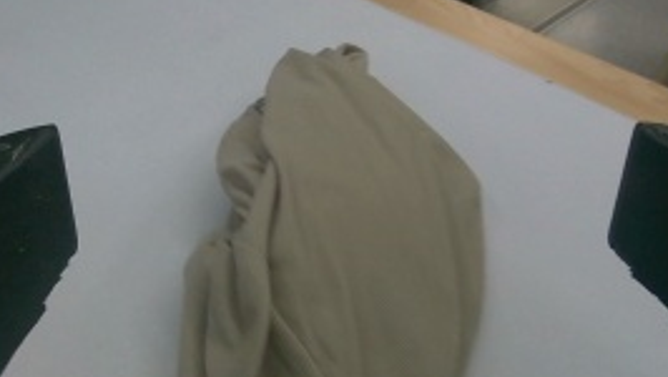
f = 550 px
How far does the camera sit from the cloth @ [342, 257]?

239 mm

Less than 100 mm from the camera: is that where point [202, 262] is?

No

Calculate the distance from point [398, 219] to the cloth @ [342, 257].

38 mm

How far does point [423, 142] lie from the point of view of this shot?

303 mm

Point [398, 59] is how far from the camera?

406 mm

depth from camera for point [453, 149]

308 mm

